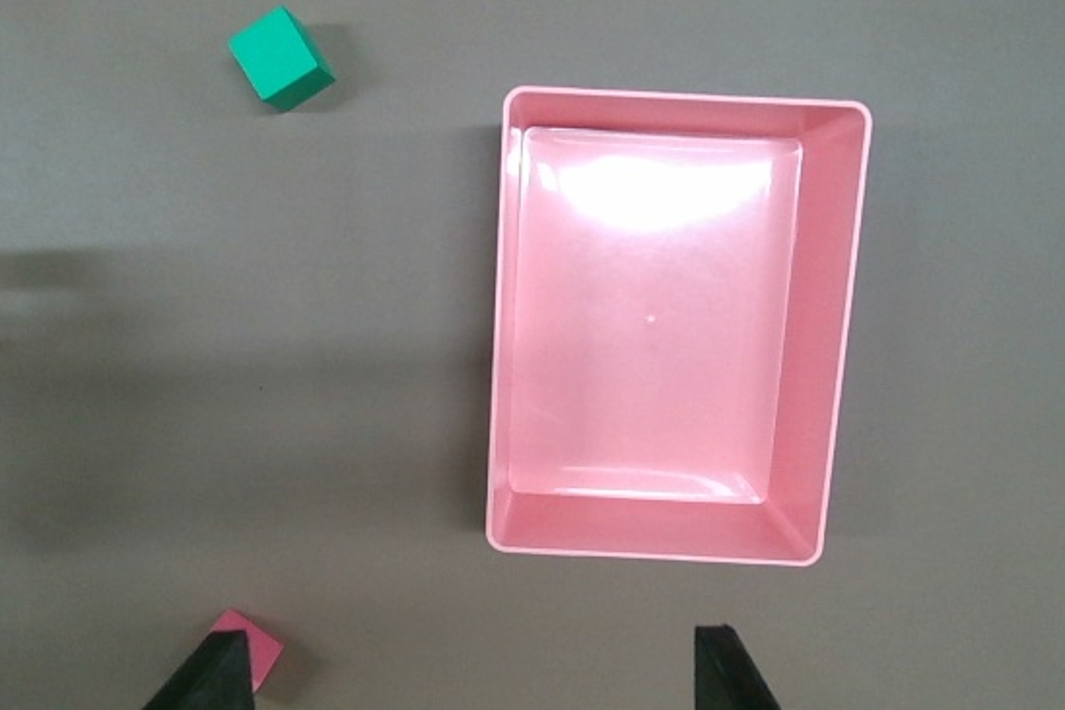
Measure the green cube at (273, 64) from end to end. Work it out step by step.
Actual size ≈ 5.4 cm
Edge pixels: (250, 80), (312, 39)
Size in pixels = √((312 − 250)² + (80 − 39)²) = 74 px
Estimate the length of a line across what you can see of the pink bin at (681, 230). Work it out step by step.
Actual size ≈ 32.6 cm
Edge pixels: (666, 557), (688, 96)
Size in pixels = √((688 − 666)² + (557 − 96)²) = 462 px
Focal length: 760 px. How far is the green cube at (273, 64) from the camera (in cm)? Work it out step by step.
Distance = focal length × actual size / size in pixels = 760 × 5.4 / 74 = 55.5 cm
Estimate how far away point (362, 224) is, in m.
0.604
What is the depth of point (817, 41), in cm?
57.1
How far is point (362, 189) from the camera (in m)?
0.599
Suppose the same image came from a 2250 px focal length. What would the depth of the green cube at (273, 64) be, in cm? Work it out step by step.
Distance = focal length × actual size / size in pixels = 2250 × 5.4 / 74 = 164.2 cm
